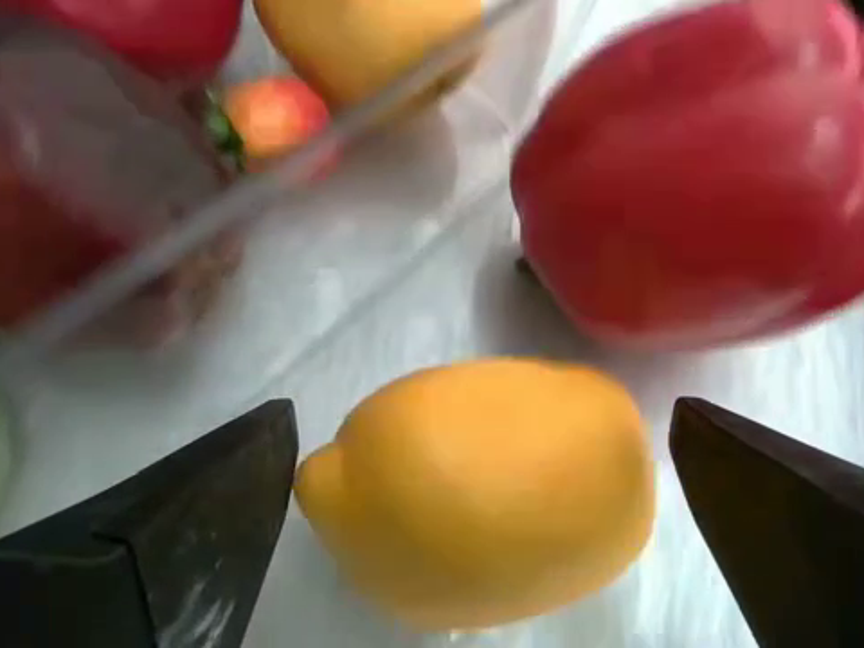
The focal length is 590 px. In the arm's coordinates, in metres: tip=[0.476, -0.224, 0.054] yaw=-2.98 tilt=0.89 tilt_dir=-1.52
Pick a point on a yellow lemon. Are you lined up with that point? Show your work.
Yellow lemon: pixel (476, 486)
Going straight down, the gripper lands at: (486, 426)
Gap right in the picture ≈ -0.005 m
Gap up in the picture ≈ -0.013 m
Picture right, in the arm's axes = (cos(yaw), sin(yaw)) = (cos(-2.98), sin(-2.98)) = (-0.987, -0.161)
Picture up, in the arm's axes = (-sin(yaw), cos(yaw)) = (0.161, -0.987)
Move = gap right · picture right + gap up · picture up = -0.005 · (-0.987, -0.161) + (-0.013) · (0.161, -0.987) = (0.003, 0.014) m
Goal = tip + move = (0.476, -0.224) + (0.003, 0.014) = (0.479, -0.210) m
Distance to move = √(0.003² + 0.014²) = 0.014 m
Lined up (within 0.02 m)? 0.014 < 0.02, so yes
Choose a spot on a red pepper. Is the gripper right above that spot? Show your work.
Red pepper: pixel (728, 171)
Going straight down, the gripper lands at: (486, 426)
Gap right in the picture ≈ 0.041 m
Gap up in the picture ≈ 0.041 m
Picture right, in the arm's axes = (cos(yaw), sin(yaw)) = (cos(-2.98), sin(-2.98)) = (-0.987, -0.161)
Picture up, in the arm's axes = (-sin(yaw), cos(yaw)) = (0.161, -0.987)
Move = gap right · picture right + gap up · picture up = 0.041 · (-0.987, -0.161) + 0.041 · (0.161, -0.987) = (-0.034, -0.047) m
Goal = tip + move = (0.476, -0.224) + (-0.034, -0.047) = (0.442, -0.271) m
Distance to move = √((-0.034)² + (-0.047)²) = 0.058 m
Lined up (within 0.02 m)? 0.058 ≥ 0.02, so no
